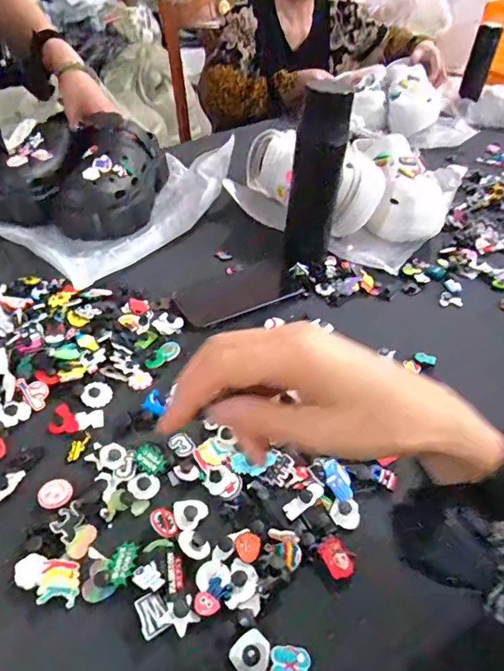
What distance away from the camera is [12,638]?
0.322 m

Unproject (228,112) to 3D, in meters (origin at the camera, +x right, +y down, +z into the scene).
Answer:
(-0.063, -0.588, 1.251)

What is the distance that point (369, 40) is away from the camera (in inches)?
51.31

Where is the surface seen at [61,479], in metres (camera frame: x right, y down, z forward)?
(-0.162, 0.122, 0.404)

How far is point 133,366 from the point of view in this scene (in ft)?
1.672

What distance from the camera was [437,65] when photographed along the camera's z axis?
112.9 cm

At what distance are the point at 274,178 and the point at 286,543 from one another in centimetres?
53.0

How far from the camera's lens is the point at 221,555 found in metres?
0.368

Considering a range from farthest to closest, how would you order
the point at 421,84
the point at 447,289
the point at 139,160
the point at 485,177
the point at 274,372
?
the point at 421,84 → the point at 485,177 → the point at 139,160 → the point at 447,289 → the point at 274,372

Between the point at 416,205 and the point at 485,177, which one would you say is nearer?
the point at 416,205

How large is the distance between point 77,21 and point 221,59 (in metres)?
1.664

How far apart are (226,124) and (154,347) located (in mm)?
953

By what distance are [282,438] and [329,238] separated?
503 millimetres

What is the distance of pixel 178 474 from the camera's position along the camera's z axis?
414 millimetres

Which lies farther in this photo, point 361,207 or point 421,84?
point 421,84

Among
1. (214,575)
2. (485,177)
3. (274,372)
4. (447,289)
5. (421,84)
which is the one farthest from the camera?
(421,84)

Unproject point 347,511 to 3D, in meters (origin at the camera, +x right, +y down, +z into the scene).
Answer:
(0.081, 0.149, 0.403)

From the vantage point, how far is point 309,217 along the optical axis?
0.667 metres

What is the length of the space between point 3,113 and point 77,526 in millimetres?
1338

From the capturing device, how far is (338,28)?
1.291m

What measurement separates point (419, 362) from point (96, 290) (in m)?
0.398

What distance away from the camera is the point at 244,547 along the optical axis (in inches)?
14.53

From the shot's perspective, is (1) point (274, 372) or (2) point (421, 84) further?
(2) point (421, 84)
